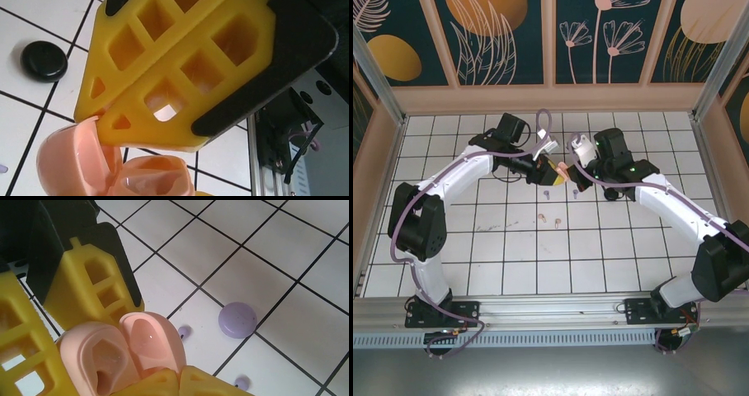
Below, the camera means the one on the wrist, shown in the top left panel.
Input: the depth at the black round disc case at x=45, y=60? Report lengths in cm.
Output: Close to 29.7 centimeters.
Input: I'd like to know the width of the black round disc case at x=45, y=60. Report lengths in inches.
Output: I'd estimate 1.9 inches.
